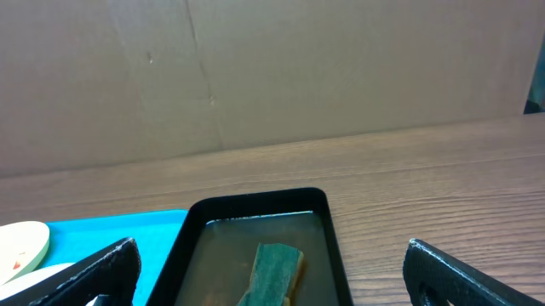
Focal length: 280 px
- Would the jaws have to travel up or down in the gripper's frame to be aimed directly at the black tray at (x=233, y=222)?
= Down
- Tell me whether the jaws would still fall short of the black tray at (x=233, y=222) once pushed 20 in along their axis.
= Nope
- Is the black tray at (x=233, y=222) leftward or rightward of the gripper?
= left
